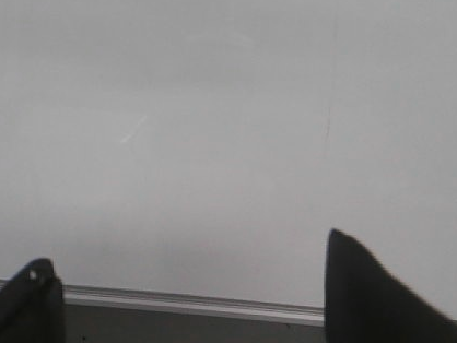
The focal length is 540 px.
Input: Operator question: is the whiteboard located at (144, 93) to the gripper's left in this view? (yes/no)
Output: yes
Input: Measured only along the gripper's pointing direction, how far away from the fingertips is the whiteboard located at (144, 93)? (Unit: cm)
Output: About 19.5 centimetres along the axis.
